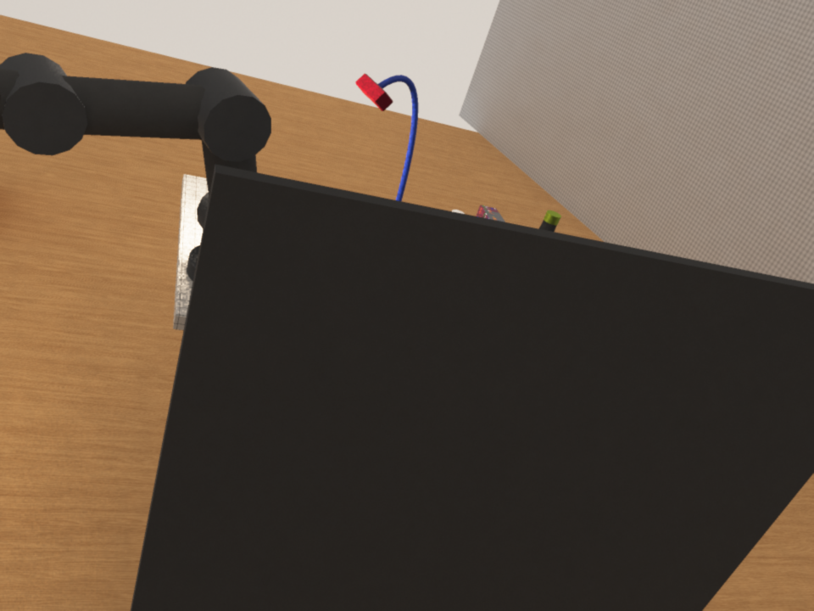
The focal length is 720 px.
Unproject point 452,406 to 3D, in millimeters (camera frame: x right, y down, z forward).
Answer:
(58, 129, 923)

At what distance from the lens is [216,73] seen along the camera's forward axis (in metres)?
1.100

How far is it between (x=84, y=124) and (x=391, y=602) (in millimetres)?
850

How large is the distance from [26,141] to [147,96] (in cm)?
17.3

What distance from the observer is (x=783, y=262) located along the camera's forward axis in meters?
3.723

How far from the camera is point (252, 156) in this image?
111.2cm

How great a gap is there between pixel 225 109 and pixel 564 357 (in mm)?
596

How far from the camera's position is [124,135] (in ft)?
3.470

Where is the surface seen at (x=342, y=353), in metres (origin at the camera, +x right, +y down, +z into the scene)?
(-0.075, 0.056, 0.835)

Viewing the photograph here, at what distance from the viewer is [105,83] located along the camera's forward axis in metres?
1.024

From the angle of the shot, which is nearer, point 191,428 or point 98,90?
point 191,428

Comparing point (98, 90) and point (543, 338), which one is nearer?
point (543, 338)

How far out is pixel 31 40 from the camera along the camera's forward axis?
4.699 metres

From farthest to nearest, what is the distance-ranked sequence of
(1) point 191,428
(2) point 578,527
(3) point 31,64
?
(2) point 578,527
(3) point 31,64
(1) point 191,428

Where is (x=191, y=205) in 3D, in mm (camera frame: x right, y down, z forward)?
(-443, -205, 1478)

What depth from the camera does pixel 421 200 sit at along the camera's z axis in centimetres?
444.9

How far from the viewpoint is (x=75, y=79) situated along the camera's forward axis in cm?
101.6

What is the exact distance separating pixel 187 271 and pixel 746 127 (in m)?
3.621

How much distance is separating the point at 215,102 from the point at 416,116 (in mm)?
375

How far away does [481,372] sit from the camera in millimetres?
902

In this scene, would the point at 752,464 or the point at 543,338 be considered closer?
the point at 543,338

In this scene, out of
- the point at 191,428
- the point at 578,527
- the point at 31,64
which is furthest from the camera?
the point at 578,527

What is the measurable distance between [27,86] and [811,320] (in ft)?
3.614
